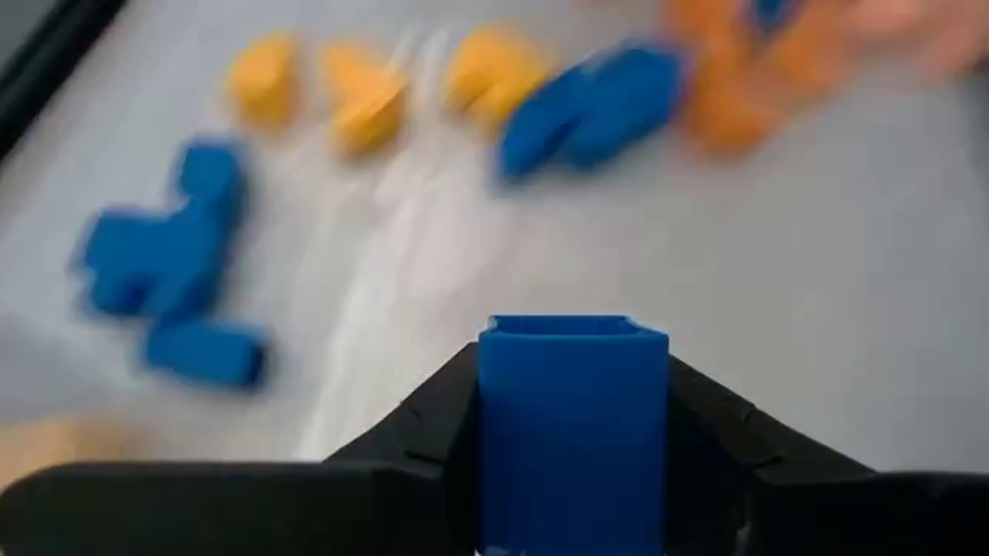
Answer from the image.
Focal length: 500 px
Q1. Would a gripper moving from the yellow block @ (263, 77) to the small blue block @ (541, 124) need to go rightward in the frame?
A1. yes

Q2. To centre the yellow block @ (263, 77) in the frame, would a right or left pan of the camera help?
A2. left

